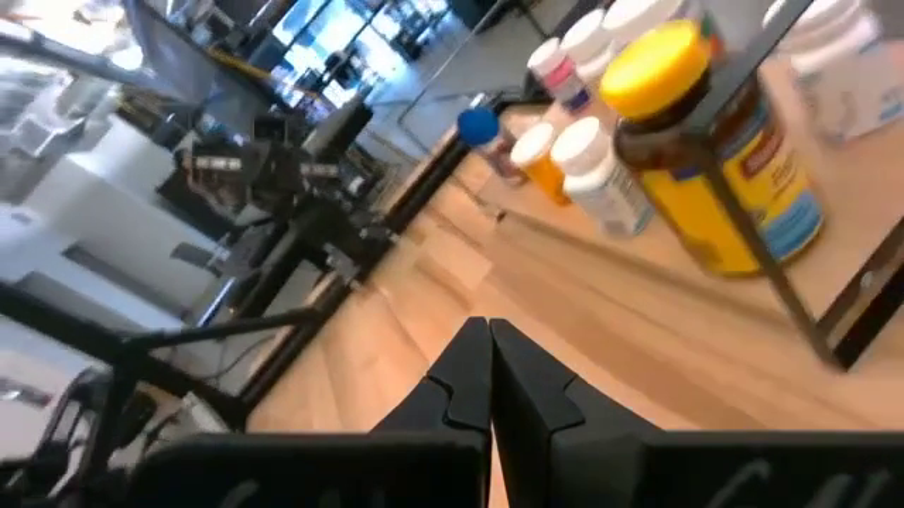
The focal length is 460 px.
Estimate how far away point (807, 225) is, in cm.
23.3
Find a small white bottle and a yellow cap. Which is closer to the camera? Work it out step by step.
Small white bottle: at (601, 188), depth ≈ 31.7 cm
Yellow cap: at (651, 75), depth ≈ 20.1 cm
Comparison: 20.1 < 31.7
Answer: yellow cap
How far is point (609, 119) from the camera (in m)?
0.462
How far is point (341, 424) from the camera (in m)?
0.569
